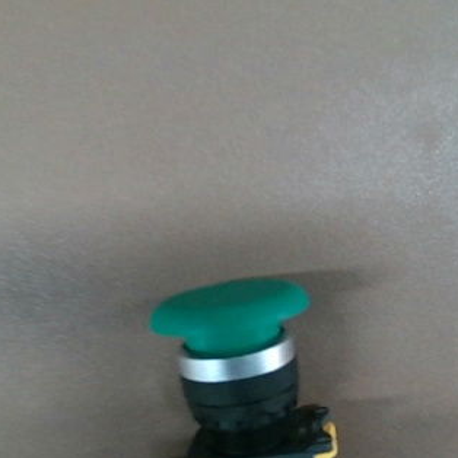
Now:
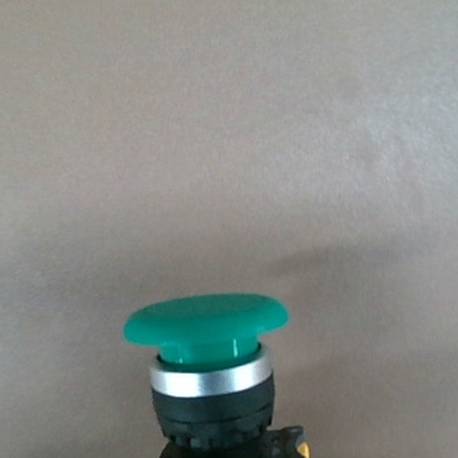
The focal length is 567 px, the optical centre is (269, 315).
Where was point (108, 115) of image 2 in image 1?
[127, 64]
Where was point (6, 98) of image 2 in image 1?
[10, 34]
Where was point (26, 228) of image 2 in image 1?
[21, 189]
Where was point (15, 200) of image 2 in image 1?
[10, 155]
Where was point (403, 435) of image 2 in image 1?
out of view
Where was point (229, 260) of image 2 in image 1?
[254, 246]
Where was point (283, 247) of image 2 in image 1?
[320, 236]
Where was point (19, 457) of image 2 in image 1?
out of view
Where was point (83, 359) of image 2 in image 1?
[74, 348]
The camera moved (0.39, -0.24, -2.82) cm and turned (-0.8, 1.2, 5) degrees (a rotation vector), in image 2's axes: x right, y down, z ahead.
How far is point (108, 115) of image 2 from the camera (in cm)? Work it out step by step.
Same point in image 1: (127, 64)
Lens distortion: small
Without the rotation = (127, 64) rotated by (0.8, -1.2, -5) degrees = (91, 67)
Parallax in y = 67 − 115 = -48 px
Pixels from centre = 67 − 315 = -248 px
Depth = (focal length × move down − pixels from centre × move ahead) / parallax = (567 × (-0.24) − (-248) × (-2.82)) / (-48) = (-136.08 − 699.36) / (-48) = -835.44 / (-48) = 17.4 cm
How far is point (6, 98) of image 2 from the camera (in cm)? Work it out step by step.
Same point in image 1: (10, 34)
Lens distortion: small
Without the rotation = (10, 34) rotated by (0.8, -1.2, -5) degrees = (-31, 46)
Parallax in y = 46 − 98 = -52 px
Pixels from centre = 46 − 315 = -269 px
Depth = (focal length × move down − pixels from centre × move ahead) / parallax = (567 × (-0.24) − (-269) × (-2.82)) / (-52) = (-136.08 − 758.58) / (-52) = -894.66 / (-52) = 17.2 cm
